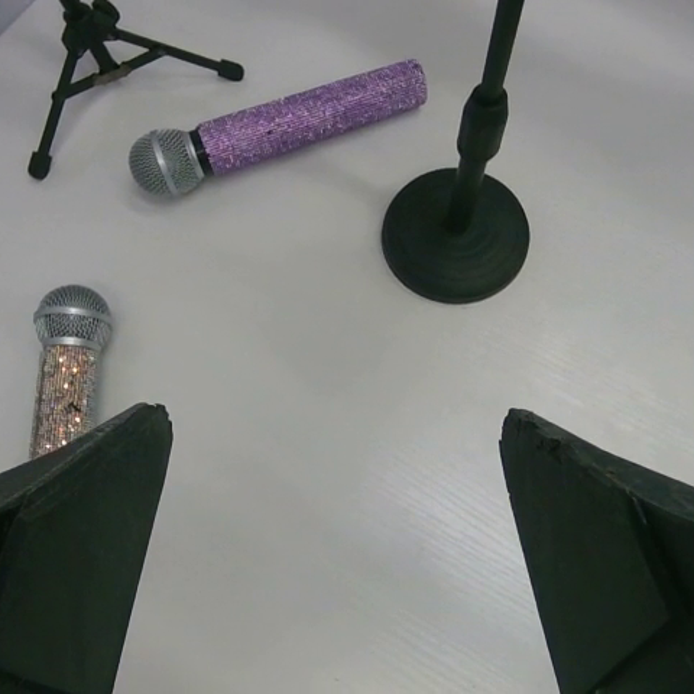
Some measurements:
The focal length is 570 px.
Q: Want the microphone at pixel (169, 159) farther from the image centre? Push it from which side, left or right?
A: right
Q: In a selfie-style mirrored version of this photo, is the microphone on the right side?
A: yes
